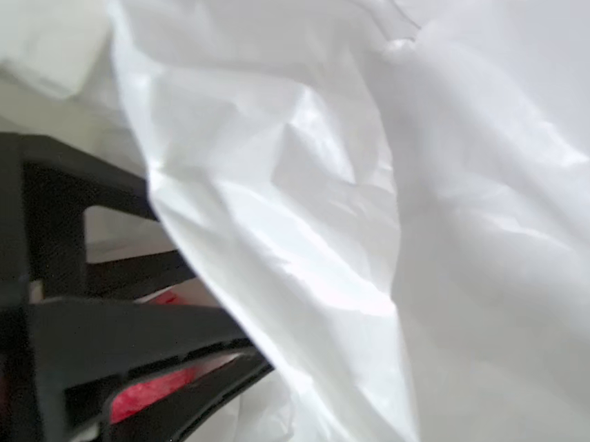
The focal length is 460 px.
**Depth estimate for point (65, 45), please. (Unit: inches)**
About 3 inches.

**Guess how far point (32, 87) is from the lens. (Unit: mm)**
About 88 millimetres.

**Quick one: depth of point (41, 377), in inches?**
About 4 inches.

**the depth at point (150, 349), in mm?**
About 113 millimetres.

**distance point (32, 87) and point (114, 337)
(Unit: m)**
About 0.05 metres.

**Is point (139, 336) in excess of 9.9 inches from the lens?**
Nope.

